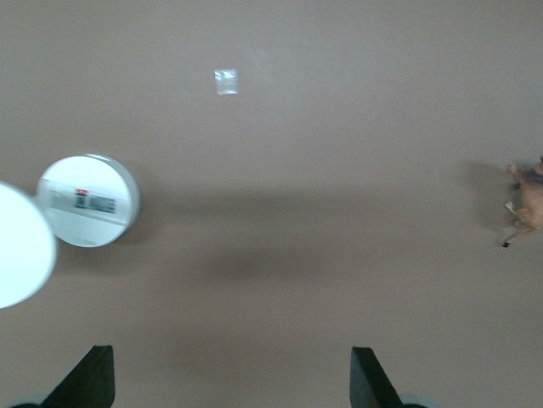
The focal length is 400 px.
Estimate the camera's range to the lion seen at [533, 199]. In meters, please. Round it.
0.50 m.
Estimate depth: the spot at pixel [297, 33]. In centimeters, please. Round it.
49 cm.
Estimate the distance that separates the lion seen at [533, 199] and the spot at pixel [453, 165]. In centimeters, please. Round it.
10 cm.
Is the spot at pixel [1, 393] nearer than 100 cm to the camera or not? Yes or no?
Yes.
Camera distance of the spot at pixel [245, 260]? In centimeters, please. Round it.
55 cm.
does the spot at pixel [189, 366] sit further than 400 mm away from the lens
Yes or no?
Yes.
